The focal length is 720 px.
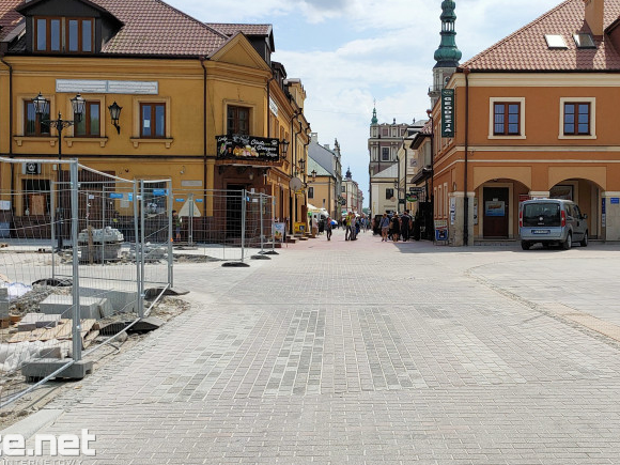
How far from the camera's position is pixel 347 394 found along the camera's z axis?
6016 millimetres

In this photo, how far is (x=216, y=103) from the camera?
1285 inches

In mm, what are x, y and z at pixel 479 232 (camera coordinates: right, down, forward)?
(8071, 1, 33748)

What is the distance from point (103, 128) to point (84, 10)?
5216 millimetres

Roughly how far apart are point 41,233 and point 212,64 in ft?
80.7

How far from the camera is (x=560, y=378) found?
250 inches

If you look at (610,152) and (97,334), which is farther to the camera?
(610,152)

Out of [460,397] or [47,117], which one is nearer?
[460,397]

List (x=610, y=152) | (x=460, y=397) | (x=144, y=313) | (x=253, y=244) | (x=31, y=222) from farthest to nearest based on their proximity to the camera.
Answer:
(x=610, y=152) > (x=253, y=244) > (x=144, y=313) > (x=31, y=222) > (x=460, y=397)

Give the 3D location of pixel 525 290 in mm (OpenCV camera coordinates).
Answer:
(4137, 1112, 13524)

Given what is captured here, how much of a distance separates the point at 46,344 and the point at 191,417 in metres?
2.82

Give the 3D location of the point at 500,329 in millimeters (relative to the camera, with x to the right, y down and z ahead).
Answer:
(2457, 1255, 9098)

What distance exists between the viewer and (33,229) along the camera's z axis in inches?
332

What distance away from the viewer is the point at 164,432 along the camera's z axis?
5147 mm

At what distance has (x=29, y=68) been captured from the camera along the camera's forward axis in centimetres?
3304

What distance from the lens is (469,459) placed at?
440 cm

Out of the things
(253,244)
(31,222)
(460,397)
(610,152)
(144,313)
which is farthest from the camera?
(610,152)

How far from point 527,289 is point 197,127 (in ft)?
71.6

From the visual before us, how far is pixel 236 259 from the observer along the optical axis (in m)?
21.9

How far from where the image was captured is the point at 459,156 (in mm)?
32374

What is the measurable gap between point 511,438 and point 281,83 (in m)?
39.0

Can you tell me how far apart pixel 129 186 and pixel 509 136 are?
2336cm

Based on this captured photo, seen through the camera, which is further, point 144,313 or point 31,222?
point 144,313
